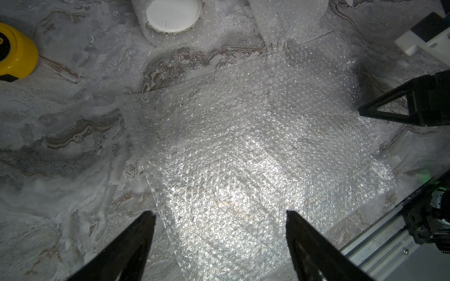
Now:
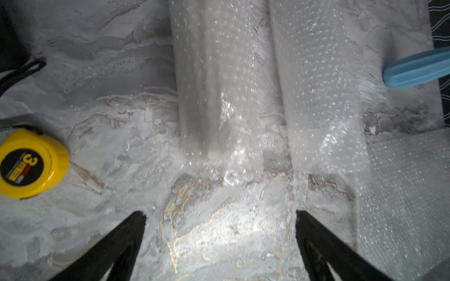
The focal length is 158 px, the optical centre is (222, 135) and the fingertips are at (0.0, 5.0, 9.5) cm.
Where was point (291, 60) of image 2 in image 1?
out of view
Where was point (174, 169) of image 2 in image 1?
[142, 56]
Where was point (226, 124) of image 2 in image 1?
out of view
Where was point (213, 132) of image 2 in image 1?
out of view
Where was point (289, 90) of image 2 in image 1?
out of view
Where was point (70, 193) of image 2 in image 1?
[48, 84]
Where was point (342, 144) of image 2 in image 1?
out of view
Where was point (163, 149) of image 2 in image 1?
[127, 38]
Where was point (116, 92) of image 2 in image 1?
out of view
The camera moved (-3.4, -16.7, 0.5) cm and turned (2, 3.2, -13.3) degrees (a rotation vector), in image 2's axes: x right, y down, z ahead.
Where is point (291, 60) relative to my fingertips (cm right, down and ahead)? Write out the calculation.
Same point in image 1: out of view, so can't triangulate
Depth ≈ 23.0 cm
Right of the camera ≈ 10.1 cm
Down from the camera ≈ -10.2 cm
From the fingertips = (right, down, depth) − fingertips = (10.1, -10.2, 23.0) − (0.0, 5.0, 9.5) = (10.1, -15.2, 13.5) cm
If I closed now, would that point be between the fingertips? no
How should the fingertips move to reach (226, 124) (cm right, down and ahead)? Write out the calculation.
Same point in image 1: out of view, so can't triangulate
Depth ≈ 14.9 cm
Right of the camera = (x − centre x) × depth / focal length = (226 − 222) × 14.9 / 158 = 0.4 cm
Down from the camera = (y − centre y) × depth / focal length = (124 − 135) × 14.9 / 158 = -1.0 cm
From the fingertips = (right, down, depth) − fingertips = (0.4, -1.0, 14.9) − (0.0, 5.0, 9.5) = (0.4, -6.0, 5.4) cm
If I closed now, would that point be between the fingertips? no
